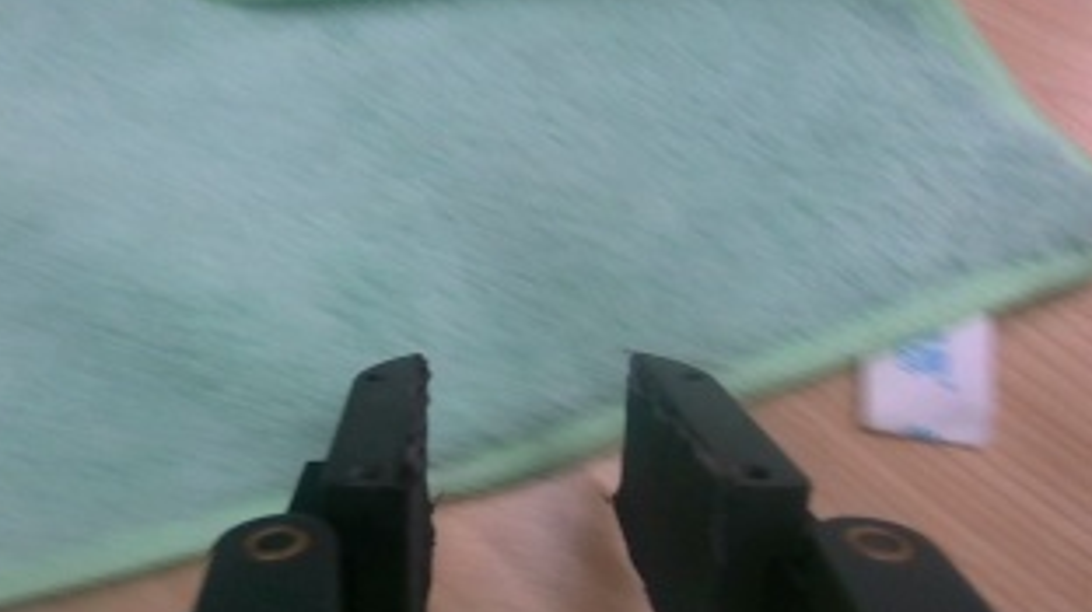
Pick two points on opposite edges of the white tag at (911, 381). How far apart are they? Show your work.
Physical span ≈ 2.3 cm
Opposite edges: (862, 381), (995, 381)
Span in pixels = 995 − 862 = 133 px
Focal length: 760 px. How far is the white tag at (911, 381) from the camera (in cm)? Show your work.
Depth = focal length × physical span ÷ span in pixels = 760 × 2.3 ÷ 133 = 13.1 cm
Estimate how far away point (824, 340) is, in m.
0.14
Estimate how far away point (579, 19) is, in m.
0.17
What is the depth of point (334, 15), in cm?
17.9
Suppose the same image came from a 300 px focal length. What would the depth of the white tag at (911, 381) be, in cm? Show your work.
Depth = focal length × physical span ÷ span in pixels = 300 × 2.3 ÷ 133 = 5.2 cm
